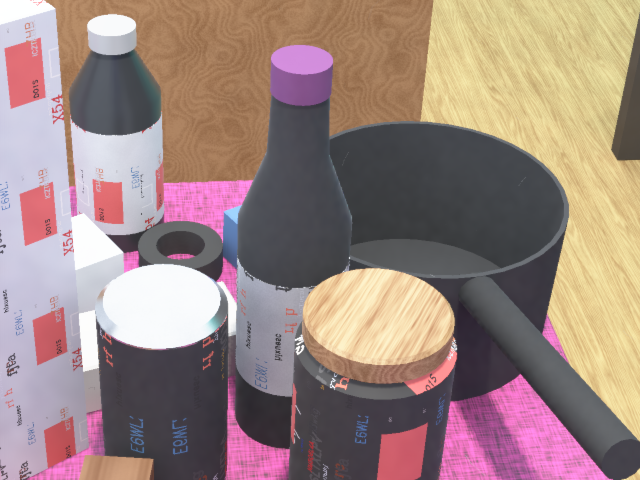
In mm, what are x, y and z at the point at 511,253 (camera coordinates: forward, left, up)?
(868, -127, -9)

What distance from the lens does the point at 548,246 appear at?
74.7cm

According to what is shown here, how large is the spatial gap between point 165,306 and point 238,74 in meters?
0.583

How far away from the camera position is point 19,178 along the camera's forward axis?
607 mm

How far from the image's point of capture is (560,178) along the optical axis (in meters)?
2.543

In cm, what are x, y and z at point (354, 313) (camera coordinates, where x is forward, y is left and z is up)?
(61.3, -1.6, -3.4)

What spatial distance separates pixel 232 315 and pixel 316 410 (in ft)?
0.575

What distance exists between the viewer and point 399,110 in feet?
4.075

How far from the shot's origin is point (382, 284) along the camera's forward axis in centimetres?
63.2

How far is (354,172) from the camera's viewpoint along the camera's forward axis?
2.825 feet

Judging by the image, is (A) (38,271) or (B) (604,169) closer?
(A) (38,271)

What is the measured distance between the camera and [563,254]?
2337 millimetres

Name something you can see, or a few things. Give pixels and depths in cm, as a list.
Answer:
- can (165, 370): 63.2 cm
- bottle (286, 240): 65.7 cm

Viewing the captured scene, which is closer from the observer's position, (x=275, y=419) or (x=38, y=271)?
(x=38, y=271)

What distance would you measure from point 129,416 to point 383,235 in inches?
11.71

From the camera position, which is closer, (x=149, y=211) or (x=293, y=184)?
(x=293, y=184)

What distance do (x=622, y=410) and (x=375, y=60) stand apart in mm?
999

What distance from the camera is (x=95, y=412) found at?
29.74 inches
